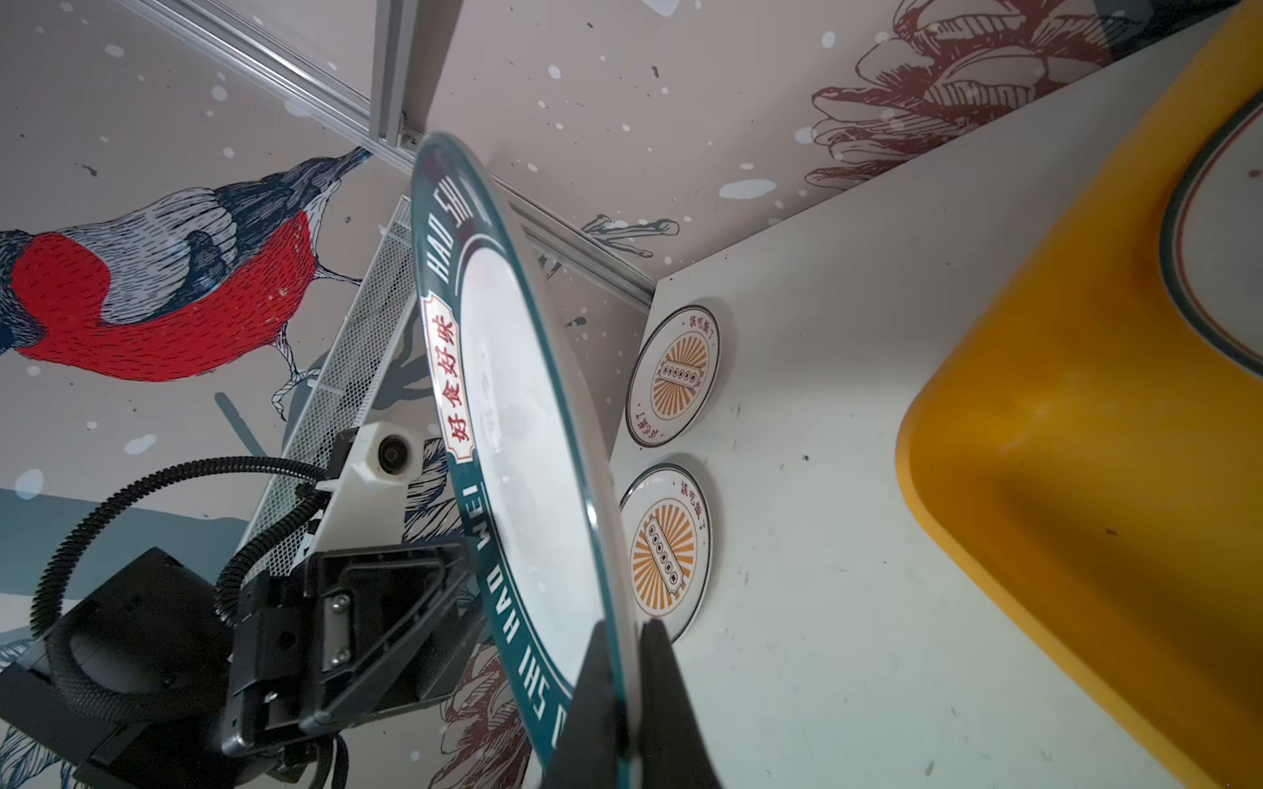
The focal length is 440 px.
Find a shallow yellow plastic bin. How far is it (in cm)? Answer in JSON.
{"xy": [1081, 436], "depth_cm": 23.5}
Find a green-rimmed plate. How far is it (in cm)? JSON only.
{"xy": [484, 316], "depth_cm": 16.4}
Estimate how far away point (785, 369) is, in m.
0.426
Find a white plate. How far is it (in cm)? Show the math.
Position in the image: (677, 363)
Opposite edges: (648, 446), (698, 306)
Span in pixels = √((698 − 648)² + (446 − 306)²) = 149 px
True span ≈ 18.2 cm
Depth = focal length × true span / span in pixels = 440 × 18.2 / 149 = 53.7 cm
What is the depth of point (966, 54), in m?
0.326
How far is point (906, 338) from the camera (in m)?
0.337
